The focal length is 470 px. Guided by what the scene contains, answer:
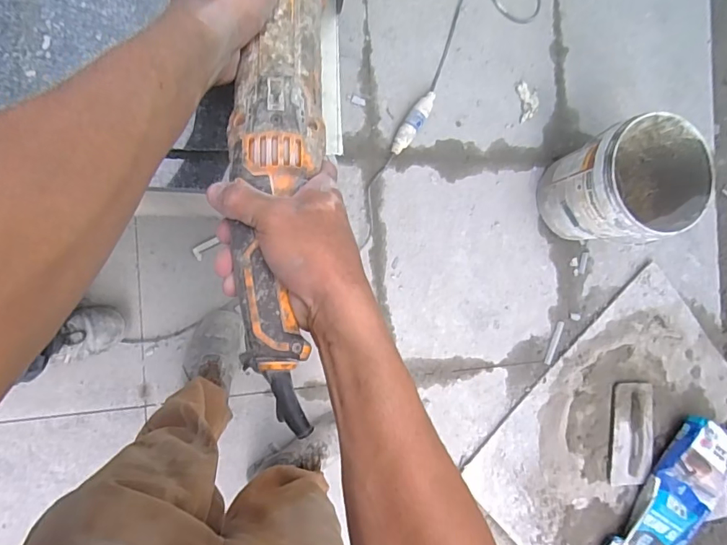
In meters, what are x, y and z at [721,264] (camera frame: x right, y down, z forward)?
(1.165, -0.027, 1.517)

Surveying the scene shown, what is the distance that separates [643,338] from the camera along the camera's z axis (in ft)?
4.63

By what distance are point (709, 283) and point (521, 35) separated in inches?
38.90

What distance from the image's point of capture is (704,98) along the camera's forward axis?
1.47 m

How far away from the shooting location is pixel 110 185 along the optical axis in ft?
0.71

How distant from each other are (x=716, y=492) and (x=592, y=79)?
1327mm

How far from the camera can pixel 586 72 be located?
1382 millimetres

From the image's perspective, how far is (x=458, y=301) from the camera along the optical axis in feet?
4.23

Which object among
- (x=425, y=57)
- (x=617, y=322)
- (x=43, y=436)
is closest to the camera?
(x=43, y=436)

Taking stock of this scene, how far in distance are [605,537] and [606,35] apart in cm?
150.0

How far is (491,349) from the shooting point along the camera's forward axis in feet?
4.35

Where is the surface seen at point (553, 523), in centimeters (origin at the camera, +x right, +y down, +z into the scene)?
(55.4, 73.4, 136.0)

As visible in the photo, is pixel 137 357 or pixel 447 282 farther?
pixel 447 282

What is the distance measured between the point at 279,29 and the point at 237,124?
0.07 metres

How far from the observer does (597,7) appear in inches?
53.82

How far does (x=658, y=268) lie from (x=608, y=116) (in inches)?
19.27

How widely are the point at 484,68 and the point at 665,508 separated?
1.39 m

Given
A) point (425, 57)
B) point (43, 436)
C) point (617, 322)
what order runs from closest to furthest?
point (43, 436) < point (425, 57) < point (617, 322)

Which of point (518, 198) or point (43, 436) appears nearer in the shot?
point (43, 436)

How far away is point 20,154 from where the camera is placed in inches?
7.31

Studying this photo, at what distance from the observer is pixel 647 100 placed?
56.34 inches

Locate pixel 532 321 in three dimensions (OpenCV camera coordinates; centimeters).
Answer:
(48.9, 14.3, 135.1)
